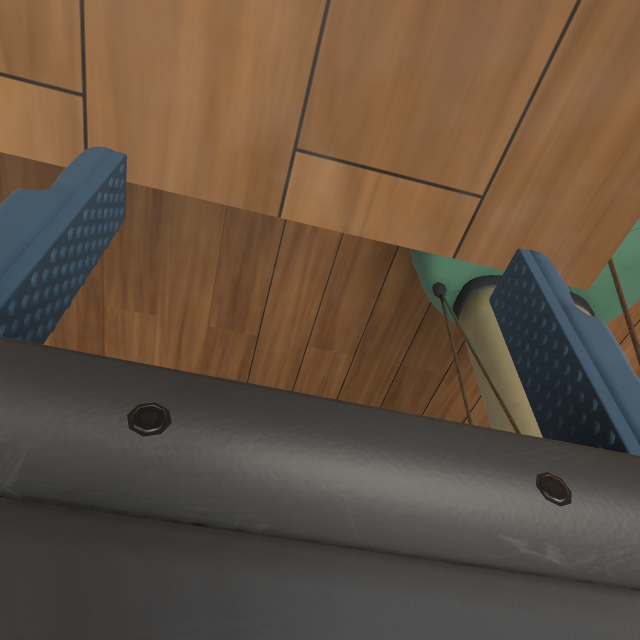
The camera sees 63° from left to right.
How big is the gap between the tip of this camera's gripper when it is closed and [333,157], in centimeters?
20.2

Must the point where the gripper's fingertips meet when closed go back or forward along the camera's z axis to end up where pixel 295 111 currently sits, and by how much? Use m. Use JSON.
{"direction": "forward", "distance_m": 0.168}

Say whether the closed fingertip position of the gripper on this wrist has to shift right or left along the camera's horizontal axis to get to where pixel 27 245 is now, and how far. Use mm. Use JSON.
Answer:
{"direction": "left", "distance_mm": 56}

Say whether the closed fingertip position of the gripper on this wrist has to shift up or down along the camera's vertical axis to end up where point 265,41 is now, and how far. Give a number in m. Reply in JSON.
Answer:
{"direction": "up", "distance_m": 0.132}

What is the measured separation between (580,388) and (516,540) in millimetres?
64

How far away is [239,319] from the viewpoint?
142.5 cm

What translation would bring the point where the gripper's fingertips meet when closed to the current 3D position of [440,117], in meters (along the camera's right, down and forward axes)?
(0.072, -0.099, 0.169)

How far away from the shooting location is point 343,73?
30.5 cm

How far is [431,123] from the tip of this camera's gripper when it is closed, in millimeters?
208

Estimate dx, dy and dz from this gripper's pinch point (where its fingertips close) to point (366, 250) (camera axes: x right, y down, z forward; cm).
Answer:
(11.3, -14.5, 113.1)

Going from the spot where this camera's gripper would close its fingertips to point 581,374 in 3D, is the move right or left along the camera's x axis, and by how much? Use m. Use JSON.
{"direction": "right", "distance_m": 0.055}

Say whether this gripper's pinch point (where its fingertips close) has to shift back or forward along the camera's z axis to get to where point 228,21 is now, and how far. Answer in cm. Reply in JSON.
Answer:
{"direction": "forward", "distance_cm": 13.9}

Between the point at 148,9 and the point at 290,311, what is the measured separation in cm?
112.8

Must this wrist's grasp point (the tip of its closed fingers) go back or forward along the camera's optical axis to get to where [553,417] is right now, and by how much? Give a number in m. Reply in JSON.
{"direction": "back", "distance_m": 0.031}

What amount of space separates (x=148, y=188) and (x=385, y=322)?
687mm

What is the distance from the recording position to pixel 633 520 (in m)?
0.07

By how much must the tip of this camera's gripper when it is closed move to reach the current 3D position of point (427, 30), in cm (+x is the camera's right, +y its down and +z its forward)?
(5.9, -13.6, 14.0)

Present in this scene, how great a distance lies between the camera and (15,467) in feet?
0.17

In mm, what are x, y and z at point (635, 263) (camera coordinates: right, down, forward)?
(625, -112, 1035)

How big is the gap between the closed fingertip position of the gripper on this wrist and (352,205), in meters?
0.21
